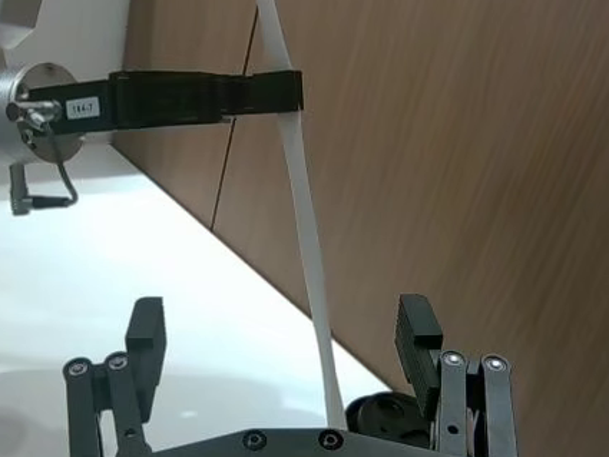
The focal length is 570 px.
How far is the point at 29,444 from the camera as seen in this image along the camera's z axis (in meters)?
0.433

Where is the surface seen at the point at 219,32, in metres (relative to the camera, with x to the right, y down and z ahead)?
(-0.116, -0.271, 0.752)

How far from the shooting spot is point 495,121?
0.488 m

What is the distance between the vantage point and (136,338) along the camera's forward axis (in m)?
0.155

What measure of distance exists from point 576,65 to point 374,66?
195 mm

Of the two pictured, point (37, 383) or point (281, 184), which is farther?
point (281, 184)

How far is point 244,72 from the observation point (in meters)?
0.727

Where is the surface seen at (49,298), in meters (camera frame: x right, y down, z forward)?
(-0.277, 0.077, 0.593)

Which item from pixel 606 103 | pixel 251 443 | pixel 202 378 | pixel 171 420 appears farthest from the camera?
pixel 202 378

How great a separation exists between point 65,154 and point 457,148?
0.349 meters

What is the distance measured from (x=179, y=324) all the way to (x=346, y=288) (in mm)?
187

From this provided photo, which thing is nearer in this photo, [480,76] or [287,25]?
[480,76]

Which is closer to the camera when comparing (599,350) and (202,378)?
(599,350)

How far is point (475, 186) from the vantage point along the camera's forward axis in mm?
512

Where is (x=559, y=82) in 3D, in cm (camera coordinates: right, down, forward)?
(19.5, -11.3, 44.7)

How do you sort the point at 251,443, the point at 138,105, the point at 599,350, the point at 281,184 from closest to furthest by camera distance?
1. the point at 251,443
2. the point at 138,105
3. the point at 599,350
4. the point at 281,184

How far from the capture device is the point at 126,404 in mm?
141

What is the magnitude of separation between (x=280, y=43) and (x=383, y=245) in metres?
0.375

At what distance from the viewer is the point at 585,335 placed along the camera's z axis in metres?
0.461

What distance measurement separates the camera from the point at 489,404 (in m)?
0.146

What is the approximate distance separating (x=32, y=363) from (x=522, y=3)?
52.7 centimetres

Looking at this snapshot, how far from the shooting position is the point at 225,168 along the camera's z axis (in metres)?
0.784

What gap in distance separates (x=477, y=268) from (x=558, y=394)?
0.116 m
